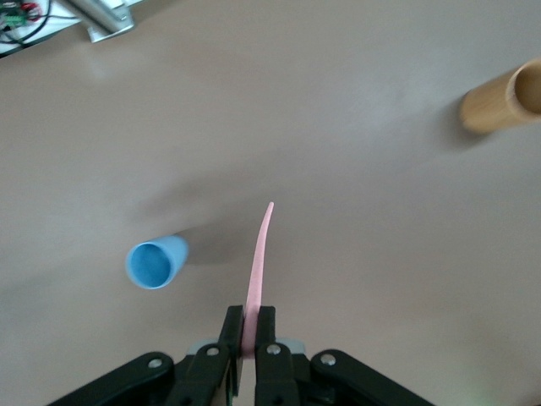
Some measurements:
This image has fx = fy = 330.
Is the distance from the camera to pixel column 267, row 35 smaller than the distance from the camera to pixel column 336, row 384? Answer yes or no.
No
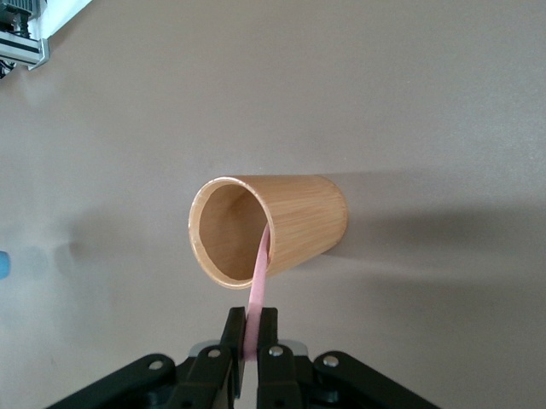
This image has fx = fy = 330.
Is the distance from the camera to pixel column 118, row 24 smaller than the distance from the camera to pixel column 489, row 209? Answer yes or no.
No
